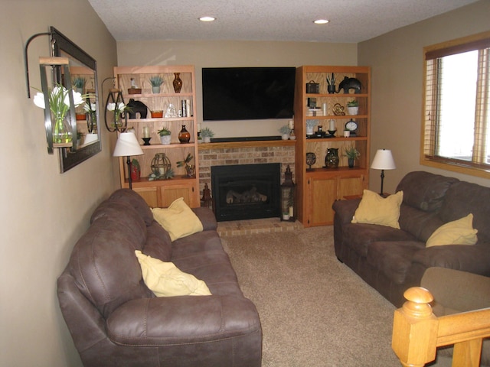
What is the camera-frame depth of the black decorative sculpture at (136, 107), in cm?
536.7
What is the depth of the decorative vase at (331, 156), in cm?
603.9
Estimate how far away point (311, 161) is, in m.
5.926
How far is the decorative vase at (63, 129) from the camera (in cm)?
204.5
